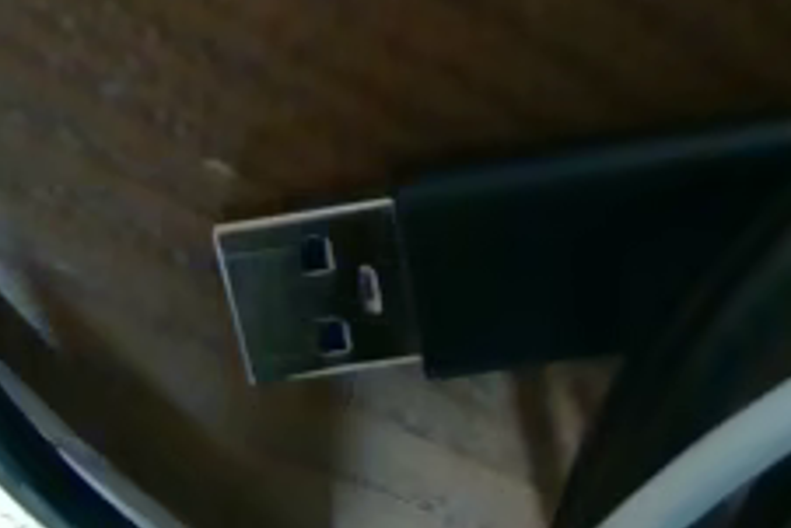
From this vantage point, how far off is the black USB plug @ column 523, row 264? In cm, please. 8.1 centimetres
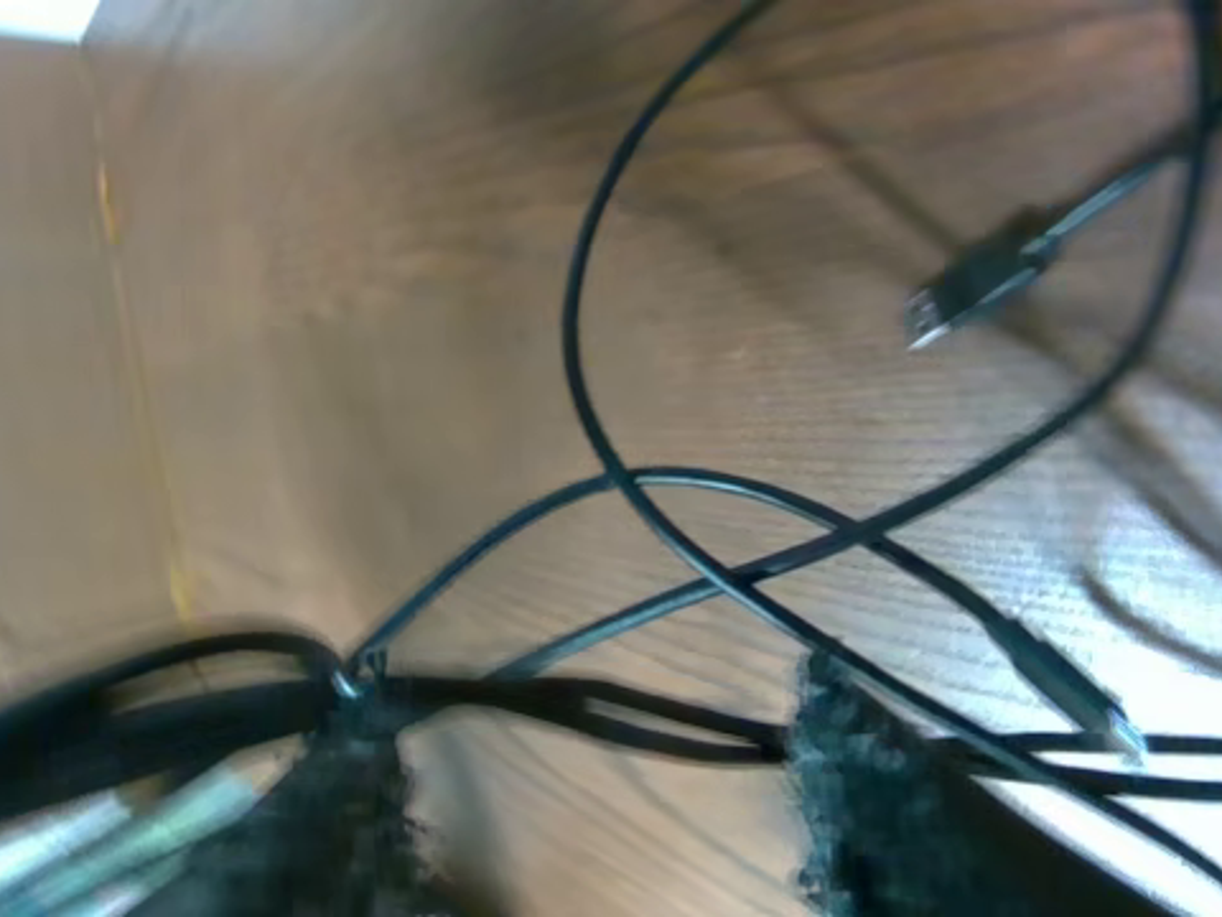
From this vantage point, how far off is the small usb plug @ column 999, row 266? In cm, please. 21.0 centimetres
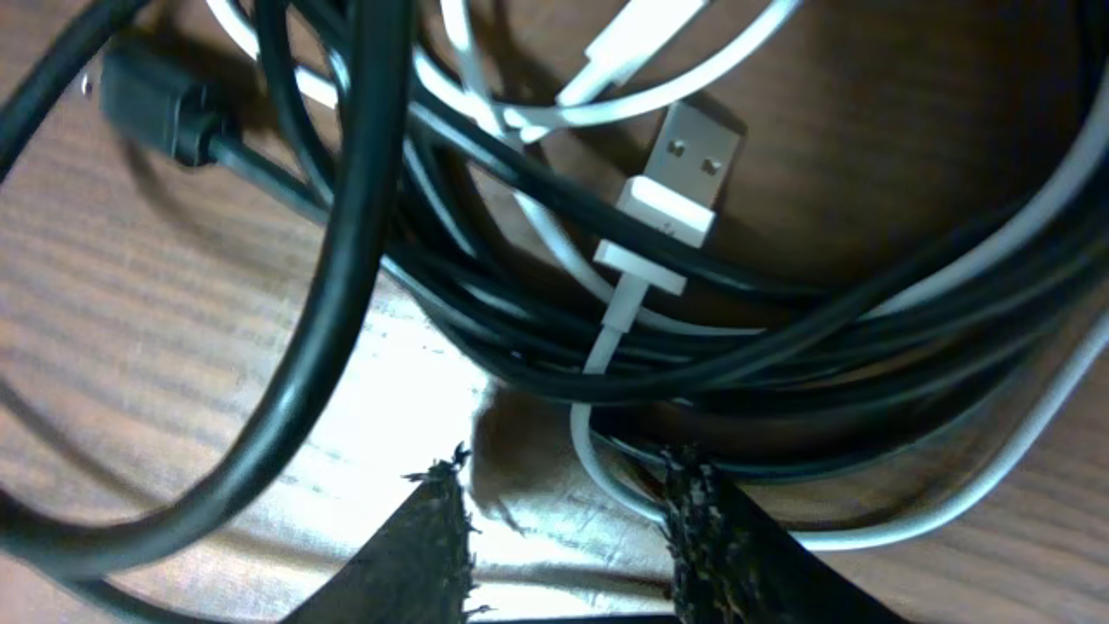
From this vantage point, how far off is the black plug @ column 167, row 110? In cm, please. 9.3 centimetres
